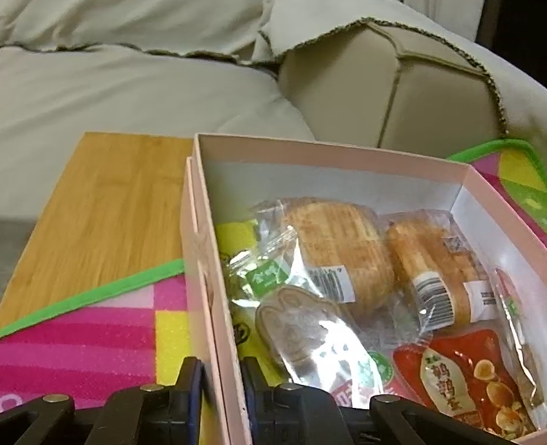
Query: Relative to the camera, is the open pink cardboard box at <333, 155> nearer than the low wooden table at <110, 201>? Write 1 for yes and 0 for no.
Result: 1
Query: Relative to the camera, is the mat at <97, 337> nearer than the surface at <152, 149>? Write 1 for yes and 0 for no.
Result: 1
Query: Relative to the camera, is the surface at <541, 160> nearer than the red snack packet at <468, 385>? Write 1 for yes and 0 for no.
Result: 0
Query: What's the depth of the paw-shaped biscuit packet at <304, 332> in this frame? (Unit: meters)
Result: 0.18 meters
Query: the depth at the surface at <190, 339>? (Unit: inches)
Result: 8 inches
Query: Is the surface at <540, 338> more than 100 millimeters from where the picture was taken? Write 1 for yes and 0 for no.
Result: 1
